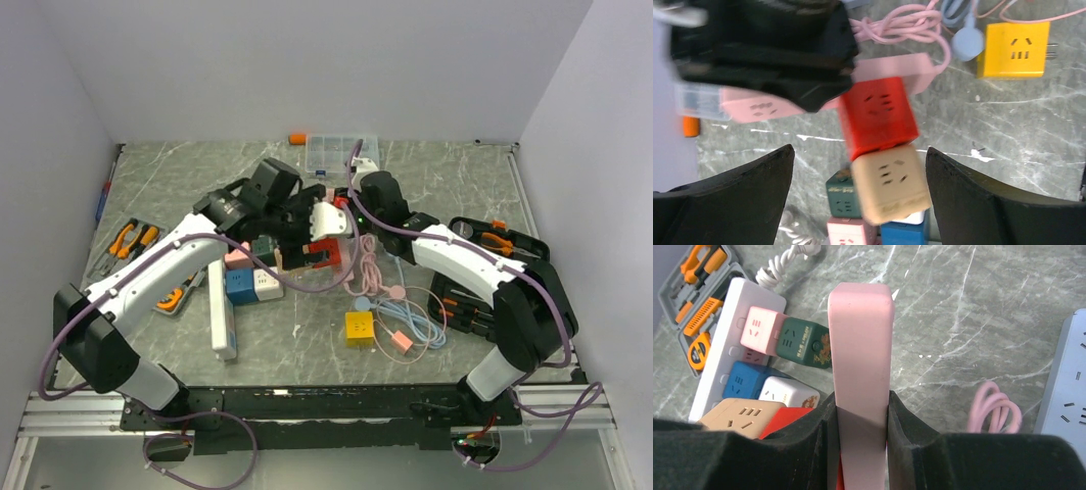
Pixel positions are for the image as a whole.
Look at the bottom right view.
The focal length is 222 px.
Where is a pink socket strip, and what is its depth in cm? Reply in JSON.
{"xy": [860, 337], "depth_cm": 9.5}
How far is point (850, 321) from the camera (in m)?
0.092
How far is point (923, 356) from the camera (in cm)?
28.4
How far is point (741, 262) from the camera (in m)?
0.425
